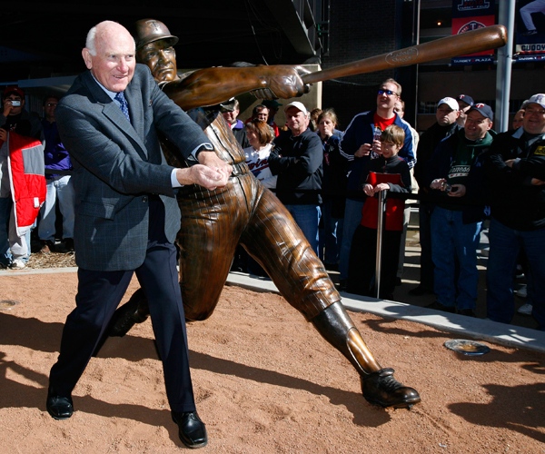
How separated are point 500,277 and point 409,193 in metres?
1.05

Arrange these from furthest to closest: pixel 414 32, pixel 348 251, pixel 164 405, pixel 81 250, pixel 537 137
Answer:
pixel 414 32
pixel 348 251
pixel 537 137
pixel 164 405
pixel 81 250

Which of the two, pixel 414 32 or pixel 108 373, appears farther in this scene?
pixel 414 32

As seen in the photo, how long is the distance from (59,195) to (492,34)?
6.83 m

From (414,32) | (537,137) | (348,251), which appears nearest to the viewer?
(537,137)

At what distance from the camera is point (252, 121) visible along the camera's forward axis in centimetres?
655

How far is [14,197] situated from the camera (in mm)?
6910

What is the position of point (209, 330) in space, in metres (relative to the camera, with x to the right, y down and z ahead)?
(-0.49, 0.80, 4.59)

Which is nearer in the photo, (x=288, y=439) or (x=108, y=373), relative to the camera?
(x=288, y=439)

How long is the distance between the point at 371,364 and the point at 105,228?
63.1 inches

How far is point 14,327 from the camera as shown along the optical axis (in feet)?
15.4

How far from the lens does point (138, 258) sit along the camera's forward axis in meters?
2.80

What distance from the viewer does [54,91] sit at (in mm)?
11234

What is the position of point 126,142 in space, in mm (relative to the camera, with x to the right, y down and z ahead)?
(-662, -386, 2689)

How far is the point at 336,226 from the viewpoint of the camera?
7344 mm

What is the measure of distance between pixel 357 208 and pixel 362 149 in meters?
0.59

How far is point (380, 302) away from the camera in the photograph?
203 inches

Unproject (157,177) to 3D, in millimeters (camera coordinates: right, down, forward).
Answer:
(-482, -208, 2484)

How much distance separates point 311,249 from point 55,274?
391cm

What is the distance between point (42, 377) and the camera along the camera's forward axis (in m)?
3.73

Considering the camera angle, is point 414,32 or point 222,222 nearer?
point 222,222

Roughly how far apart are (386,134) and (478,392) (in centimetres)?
284

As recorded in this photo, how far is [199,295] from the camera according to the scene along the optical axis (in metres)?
3.43
